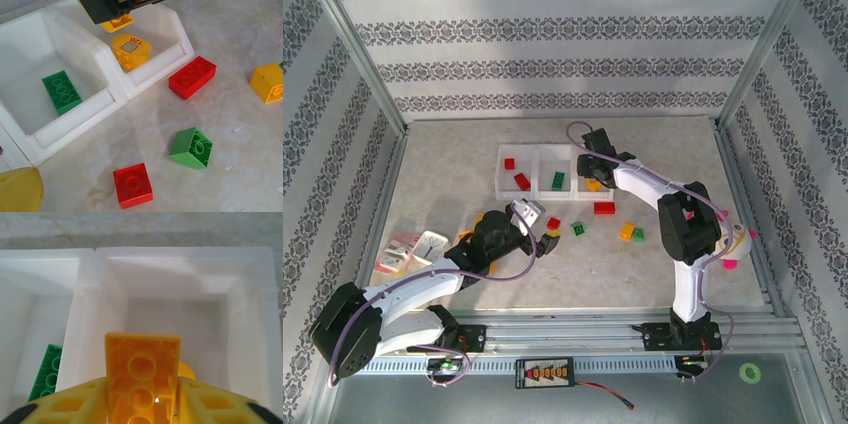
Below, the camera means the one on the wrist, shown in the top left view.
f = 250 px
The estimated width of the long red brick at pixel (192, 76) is 3.6 cm.
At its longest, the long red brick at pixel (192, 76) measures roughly 6.8 cm.
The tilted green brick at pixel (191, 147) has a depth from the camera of 25.7 cm.
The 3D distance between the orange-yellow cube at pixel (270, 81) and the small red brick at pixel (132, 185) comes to 20.6 cm.
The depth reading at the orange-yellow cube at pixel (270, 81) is 30.4 cm.
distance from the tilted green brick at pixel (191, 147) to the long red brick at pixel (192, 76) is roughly 10.5 cm
